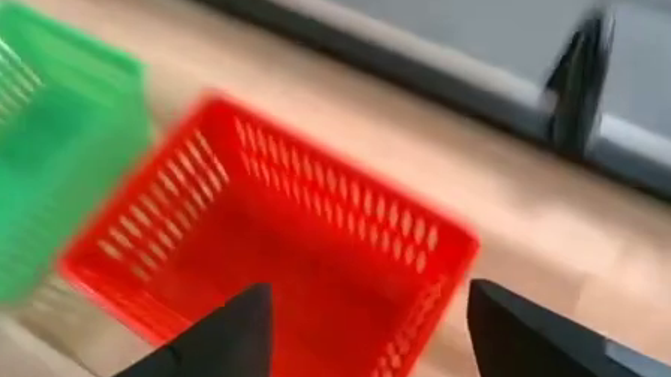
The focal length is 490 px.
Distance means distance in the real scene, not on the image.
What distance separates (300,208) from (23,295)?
15.9 centimetres

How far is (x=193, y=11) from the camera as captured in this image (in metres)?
0.351

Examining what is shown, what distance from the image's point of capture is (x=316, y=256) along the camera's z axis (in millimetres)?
266

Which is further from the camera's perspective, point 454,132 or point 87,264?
point 454,132

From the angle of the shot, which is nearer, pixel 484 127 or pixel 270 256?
pixel 270 256

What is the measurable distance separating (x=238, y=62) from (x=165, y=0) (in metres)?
0.082

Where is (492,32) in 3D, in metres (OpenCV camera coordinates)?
(0.106, -0.106, 0.338)

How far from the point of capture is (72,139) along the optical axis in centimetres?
30.3

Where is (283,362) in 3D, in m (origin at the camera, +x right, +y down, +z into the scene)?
(-0.026, 0.089, 0.241)

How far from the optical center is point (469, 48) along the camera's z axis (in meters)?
0.330

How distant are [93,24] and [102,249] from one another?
0.196 metres

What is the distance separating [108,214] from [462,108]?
0.698 ft

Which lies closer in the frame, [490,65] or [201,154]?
[201,154]

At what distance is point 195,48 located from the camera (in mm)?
335

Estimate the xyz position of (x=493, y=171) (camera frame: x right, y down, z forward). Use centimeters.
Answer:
(9.3, -1.0, 28.9)

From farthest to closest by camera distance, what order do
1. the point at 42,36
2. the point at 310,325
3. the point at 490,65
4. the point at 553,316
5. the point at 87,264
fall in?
the point at 490,65, the point at 42,36, the point at 310,325, the point at 87,264, the point at 553,316

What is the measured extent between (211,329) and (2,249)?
0.200 meters

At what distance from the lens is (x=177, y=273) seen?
0.263 meters

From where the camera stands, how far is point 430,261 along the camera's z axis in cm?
23.7

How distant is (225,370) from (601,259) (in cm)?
25.3

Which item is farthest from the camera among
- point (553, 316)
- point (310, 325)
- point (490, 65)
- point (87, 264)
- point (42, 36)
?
point (490, 65)

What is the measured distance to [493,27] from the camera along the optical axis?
1.115ft

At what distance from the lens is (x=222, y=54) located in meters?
0.332
